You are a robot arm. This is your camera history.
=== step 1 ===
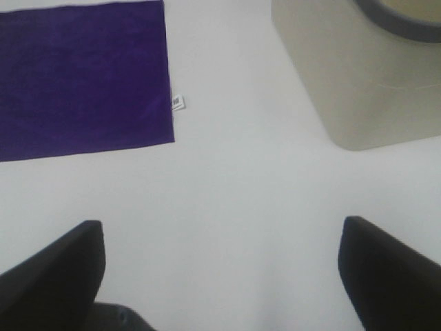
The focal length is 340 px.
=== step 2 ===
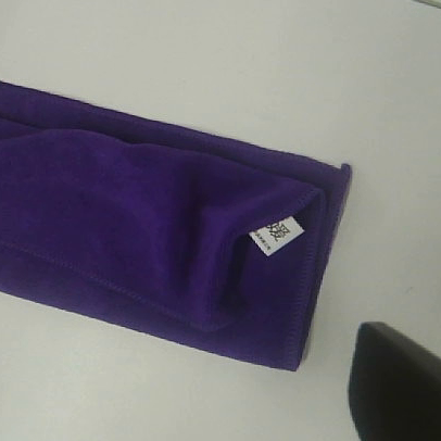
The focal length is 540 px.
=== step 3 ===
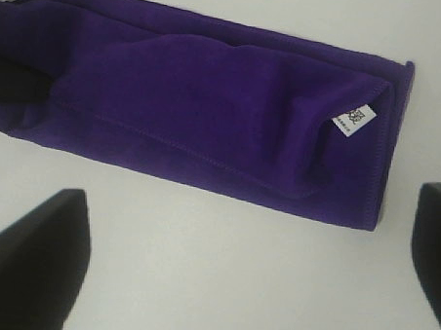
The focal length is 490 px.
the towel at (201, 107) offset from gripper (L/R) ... 29 mm left
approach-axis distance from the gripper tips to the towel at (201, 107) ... 220 mm
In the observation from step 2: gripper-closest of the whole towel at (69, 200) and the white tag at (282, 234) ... the white tag
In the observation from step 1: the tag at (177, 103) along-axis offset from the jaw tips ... 369 mm
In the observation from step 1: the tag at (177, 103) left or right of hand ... left
